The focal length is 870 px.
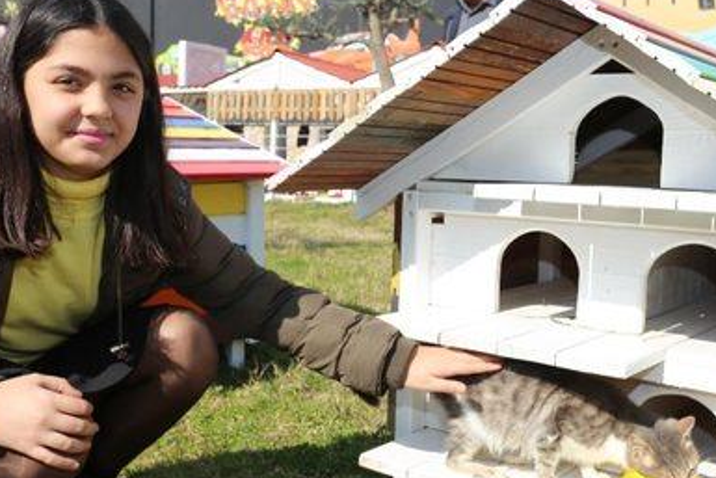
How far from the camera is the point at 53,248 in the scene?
2197 millimetres

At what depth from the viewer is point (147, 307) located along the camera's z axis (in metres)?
2.47

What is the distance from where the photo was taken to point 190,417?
3.69 m

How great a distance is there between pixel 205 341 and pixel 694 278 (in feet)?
6.55

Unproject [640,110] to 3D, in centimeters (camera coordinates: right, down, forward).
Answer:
(95, -43, 294)

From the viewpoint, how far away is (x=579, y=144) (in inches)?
117

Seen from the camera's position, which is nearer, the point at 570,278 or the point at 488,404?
the point at 488,404

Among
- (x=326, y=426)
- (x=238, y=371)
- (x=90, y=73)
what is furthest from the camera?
(x=238, y=371)

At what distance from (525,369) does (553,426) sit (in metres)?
0.20

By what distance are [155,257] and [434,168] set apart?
96 centimetres

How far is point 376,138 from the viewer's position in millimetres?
2665

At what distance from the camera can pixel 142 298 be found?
249 centimetres

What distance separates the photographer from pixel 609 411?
248cm

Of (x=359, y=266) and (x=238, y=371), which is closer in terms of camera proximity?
(x=238, y=371)

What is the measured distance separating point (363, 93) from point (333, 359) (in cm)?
1395

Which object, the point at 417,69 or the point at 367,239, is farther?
the point at 367,239

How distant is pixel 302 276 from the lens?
7.11 metres

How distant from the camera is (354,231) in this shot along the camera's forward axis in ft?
34.9

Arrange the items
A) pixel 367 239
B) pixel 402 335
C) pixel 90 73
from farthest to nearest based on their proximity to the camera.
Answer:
pixel 367 239
pixel 402 335
pixel 90 73

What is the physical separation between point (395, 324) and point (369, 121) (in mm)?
618

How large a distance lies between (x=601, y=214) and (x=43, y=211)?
1.51m

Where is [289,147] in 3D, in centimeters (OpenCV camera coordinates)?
(-137, -181, 1738)

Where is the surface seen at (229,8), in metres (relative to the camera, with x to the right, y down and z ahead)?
(-3.83, -6.89, 26.22)
